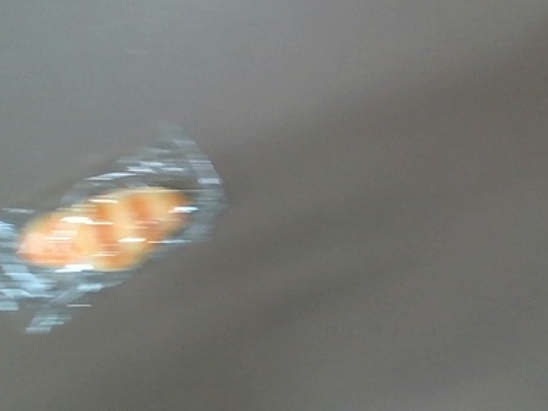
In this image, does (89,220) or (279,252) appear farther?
(279,252)

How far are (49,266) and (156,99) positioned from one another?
0.163 m

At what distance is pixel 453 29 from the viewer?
0.462 metres

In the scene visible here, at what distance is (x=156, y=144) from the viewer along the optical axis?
1.529 ft

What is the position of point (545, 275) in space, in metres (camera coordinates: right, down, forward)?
(0.275, 0.071, 0.537)

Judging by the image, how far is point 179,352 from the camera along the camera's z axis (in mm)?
519

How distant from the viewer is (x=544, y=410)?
1.906 ft

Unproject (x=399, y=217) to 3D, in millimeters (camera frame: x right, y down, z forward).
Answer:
(115, 11, 504)

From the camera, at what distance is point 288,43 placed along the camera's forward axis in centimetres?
45.4

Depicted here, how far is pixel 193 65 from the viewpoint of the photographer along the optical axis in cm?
45.2

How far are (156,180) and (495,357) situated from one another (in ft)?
1.250

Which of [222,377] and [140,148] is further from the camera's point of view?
[222,377]

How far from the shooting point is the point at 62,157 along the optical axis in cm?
46.3

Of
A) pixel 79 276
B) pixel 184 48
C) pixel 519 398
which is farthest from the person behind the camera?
pixel 519 398

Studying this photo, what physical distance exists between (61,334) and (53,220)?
106 millimetres

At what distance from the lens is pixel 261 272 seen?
1.659 feet

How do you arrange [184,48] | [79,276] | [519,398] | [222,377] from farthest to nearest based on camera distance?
[519,398] > [222,377] > [79,276] > [184,48]

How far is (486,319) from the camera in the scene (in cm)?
54.3

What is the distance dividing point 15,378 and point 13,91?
0.250 m

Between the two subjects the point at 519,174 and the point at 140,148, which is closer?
the point at 140,148

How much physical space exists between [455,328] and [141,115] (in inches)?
14.01

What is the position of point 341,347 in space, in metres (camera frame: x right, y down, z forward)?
(0.066, 0.138, 0.534)

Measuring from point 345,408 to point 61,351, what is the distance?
0.274 m
